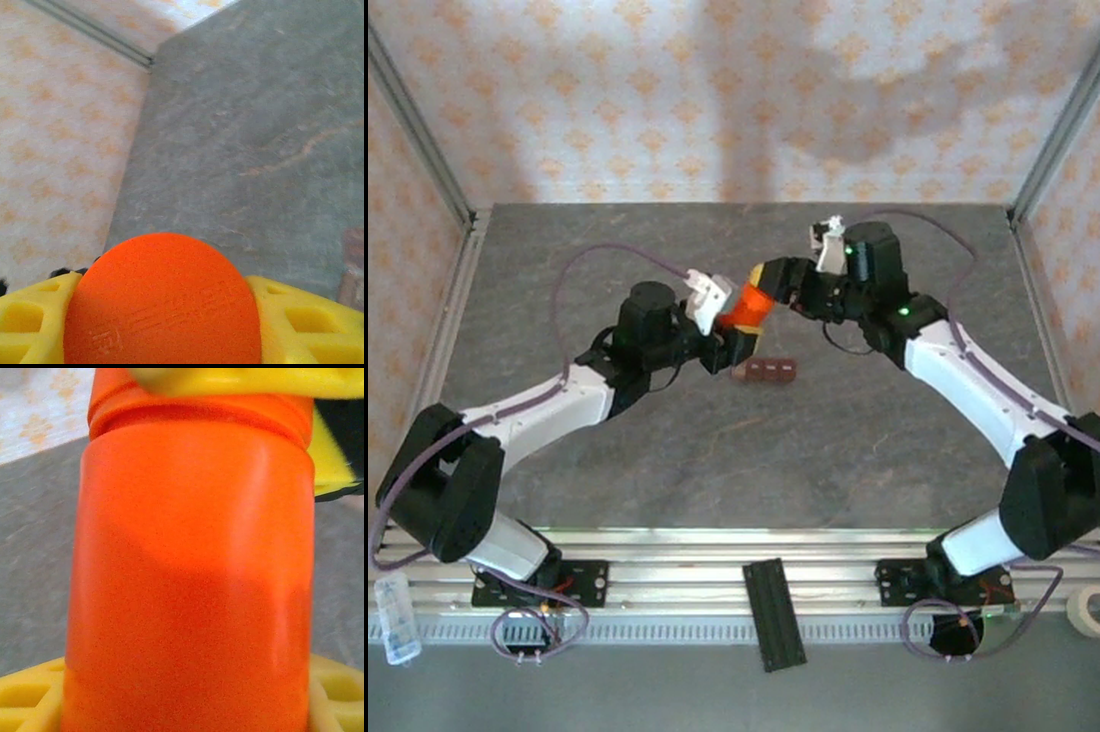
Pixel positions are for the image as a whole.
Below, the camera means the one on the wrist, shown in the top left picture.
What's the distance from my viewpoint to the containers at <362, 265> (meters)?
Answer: 0.256 m
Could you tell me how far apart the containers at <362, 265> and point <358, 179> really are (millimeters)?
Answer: 88 mm
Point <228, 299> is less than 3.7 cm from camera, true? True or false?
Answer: false
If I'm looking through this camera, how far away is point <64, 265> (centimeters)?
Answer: 70.9 cm
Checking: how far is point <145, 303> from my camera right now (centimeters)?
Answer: 7.6 cm
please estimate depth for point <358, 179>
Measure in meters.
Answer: 0.299 m
